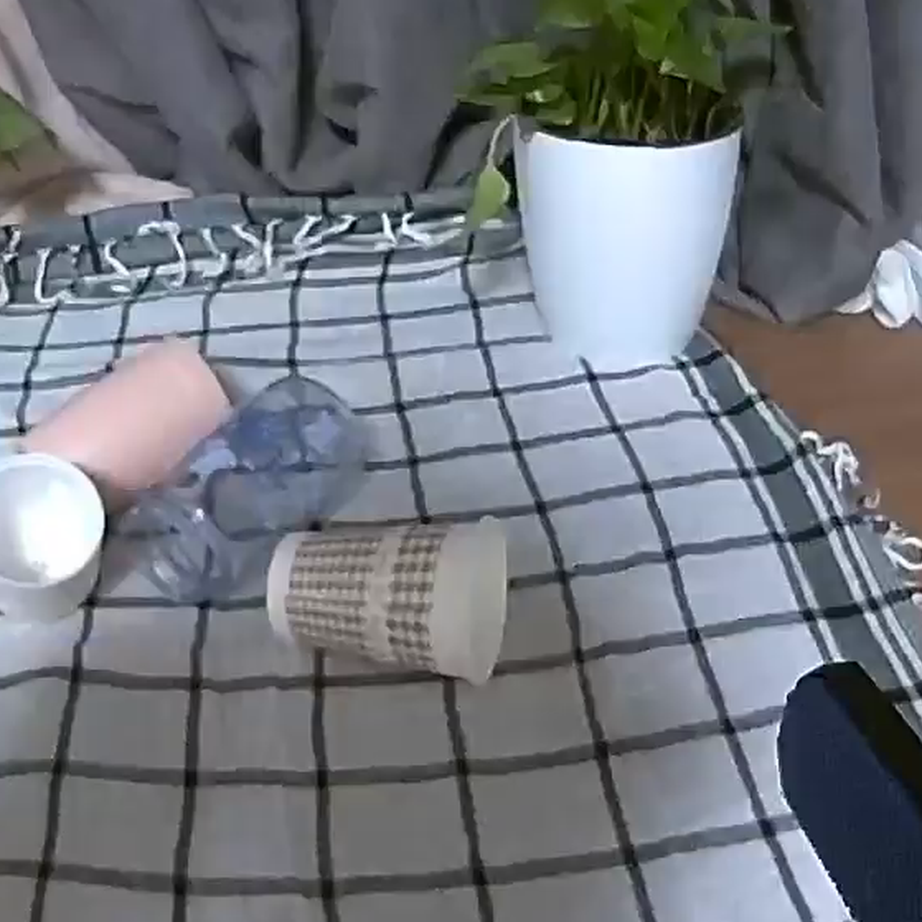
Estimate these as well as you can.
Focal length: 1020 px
Question: is the white plant pot thinner than 21 cm across
(Y/N)
Answer: Y

Question: How much jaw opening does the paper cup seen at 416,591 require in centimeters? No need to be exact. Just the number.
Answer: 6

Question: Estimate the distance that separates the paper cup seen at 416,591 and the white cup seen at 32,517. Give it in centimeters. No need to be exact. Just the number.
Answer: 18

Question: what length is the paper cup seen at 416,591
Give it in centimeters. No need to be exact. Just the number.
Answer: 10

